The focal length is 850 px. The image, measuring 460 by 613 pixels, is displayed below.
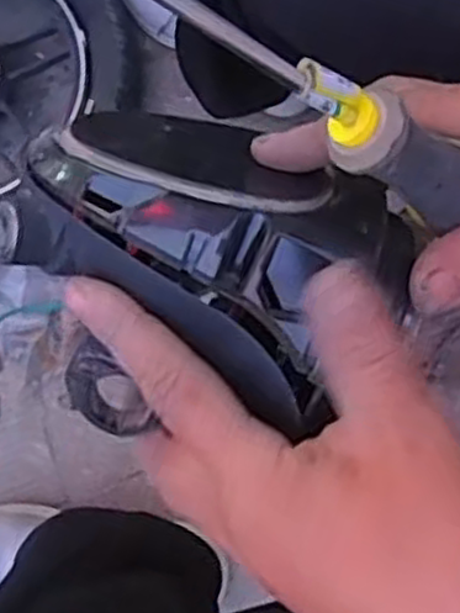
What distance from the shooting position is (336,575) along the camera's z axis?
0.823ft

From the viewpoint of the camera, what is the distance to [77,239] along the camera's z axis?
274mm

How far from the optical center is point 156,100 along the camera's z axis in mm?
907

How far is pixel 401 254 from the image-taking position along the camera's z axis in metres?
0.296

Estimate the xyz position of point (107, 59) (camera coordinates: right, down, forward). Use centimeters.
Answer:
(-12.5, -25.2, 84.2)

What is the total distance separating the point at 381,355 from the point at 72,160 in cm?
11.7

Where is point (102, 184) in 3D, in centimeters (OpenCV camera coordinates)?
(-4.1, -4.0, 27.0)

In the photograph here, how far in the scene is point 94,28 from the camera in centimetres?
84.6

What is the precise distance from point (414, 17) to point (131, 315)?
9.41 inches

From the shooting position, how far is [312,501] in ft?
0.818

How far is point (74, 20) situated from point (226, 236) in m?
0.652

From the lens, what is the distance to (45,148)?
0.281m

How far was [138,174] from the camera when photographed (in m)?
0.268

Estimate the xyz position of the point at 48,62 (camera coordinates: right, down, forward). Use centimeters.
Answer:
(-19.4, -26.2, 88.2)

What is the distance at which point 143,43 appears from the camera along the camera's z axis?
0.900 meters
